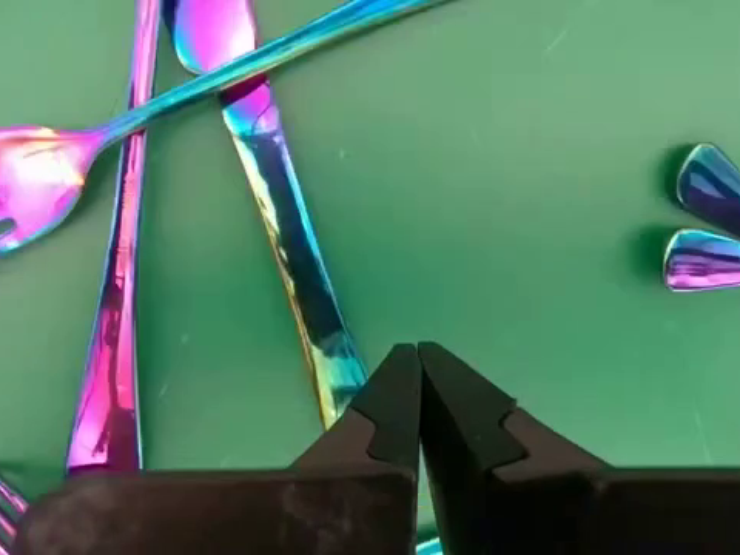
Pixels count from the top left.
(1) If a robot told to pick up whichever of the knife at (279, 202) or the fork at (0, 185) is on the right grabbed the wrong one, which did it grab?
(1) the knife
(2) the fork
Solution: 2
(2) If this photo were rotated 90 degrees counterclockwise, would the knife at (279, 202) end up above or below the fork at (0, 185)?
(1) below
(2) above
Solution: 2
